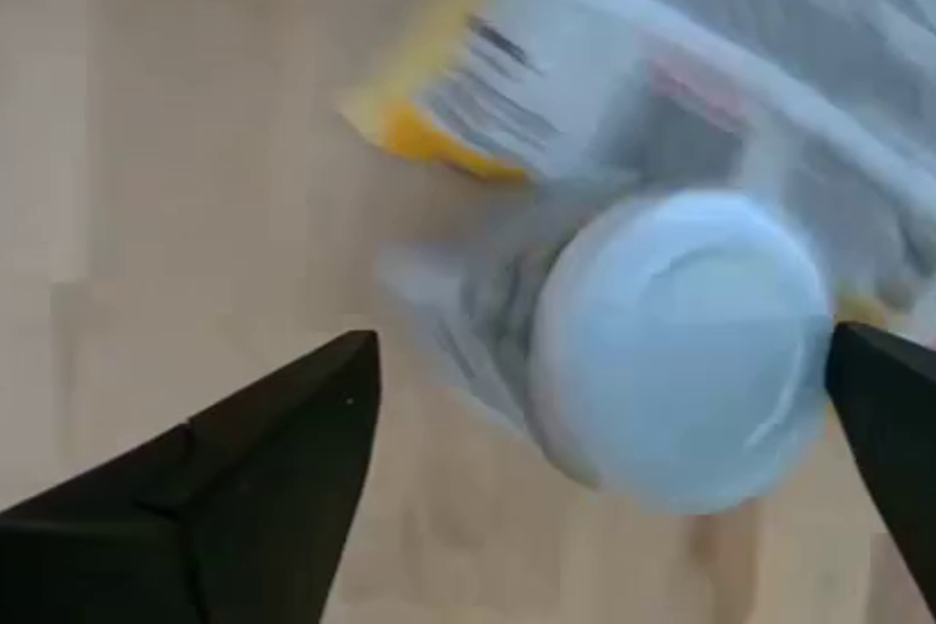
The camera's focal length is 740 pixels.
Suppose two grippers wait at opposite side edges of the image. Which one, left or right, has the longer reach to the white round cap at [686, 347]? -> left
For someone facing the lens head-on, which arm, left or right, would have to reach across their body to touch the white round cap at [686, 347]? -> right
If air were blown at the bag at [866, 99] from the photo's middle outward, which way would the bag at [866, 99] be pushed, left or right? -> right
